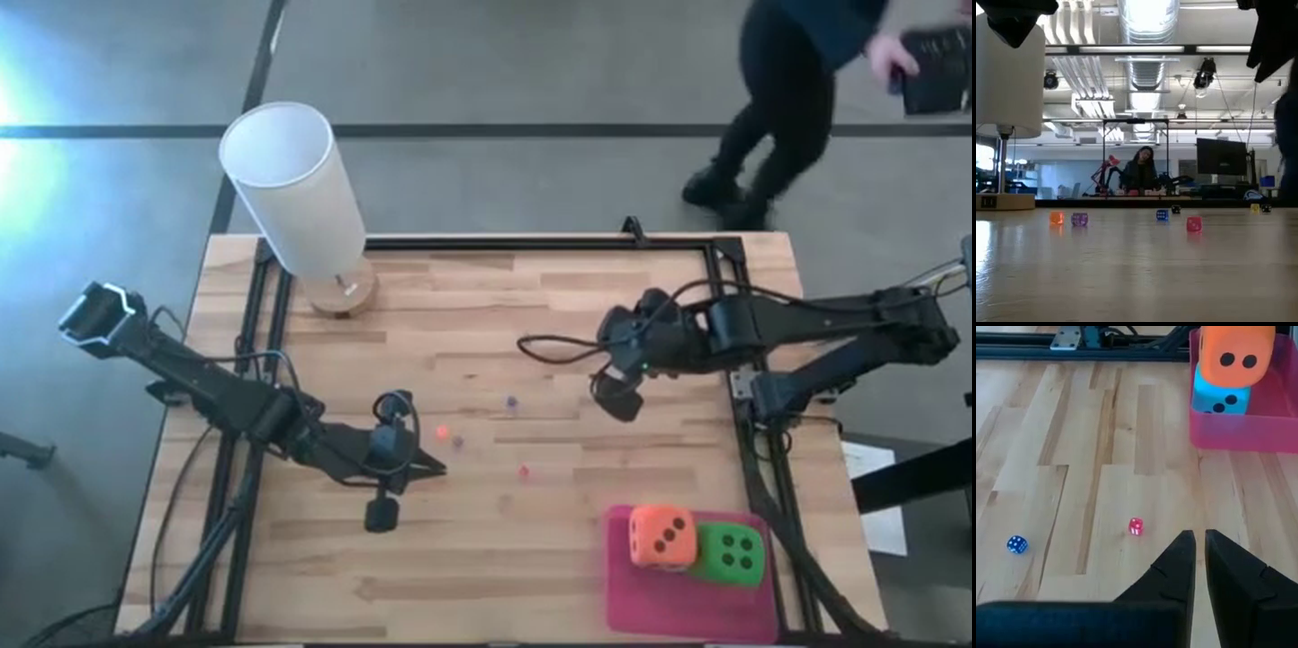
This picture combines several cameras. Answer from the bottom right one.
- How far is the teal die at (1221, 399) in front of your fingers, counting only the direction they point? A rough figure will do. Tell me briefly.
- Roughly 31 cm ahead of the tips.
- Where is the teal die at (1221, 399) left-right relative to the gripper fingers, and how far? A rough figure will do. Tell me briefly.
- It's 5 cm to the right.
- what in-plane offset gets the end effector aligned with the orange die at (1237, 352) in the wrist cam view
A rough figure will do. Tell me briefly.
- I'd say 6 cm to the right and 9 cm up.
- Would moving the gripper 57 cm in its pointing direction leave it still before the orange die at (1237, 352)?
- No.
